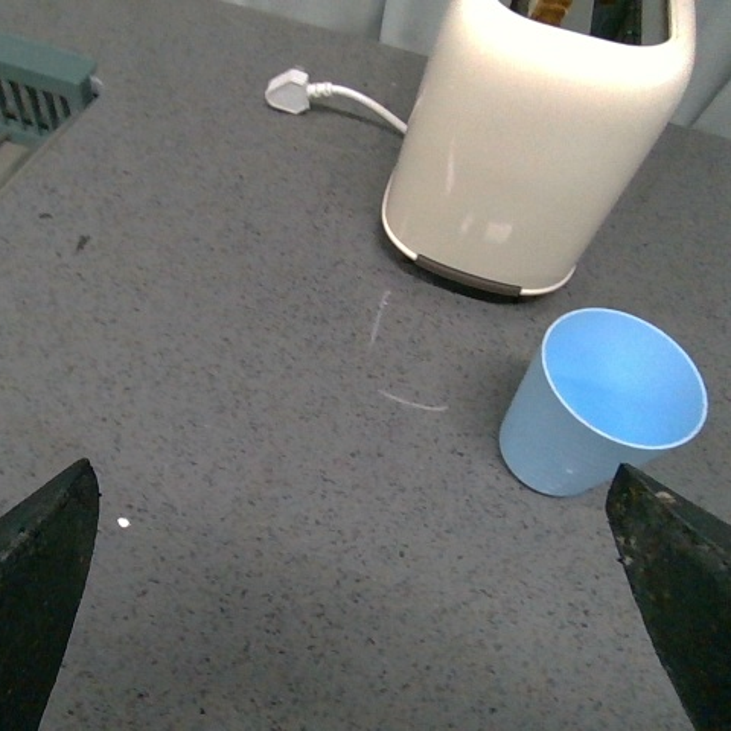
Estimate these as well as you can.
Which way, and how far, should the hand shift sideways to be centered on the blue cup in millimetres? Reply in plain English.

166 mm right.

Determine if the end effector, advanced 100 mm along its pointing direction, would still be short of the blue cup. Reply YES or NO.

YES

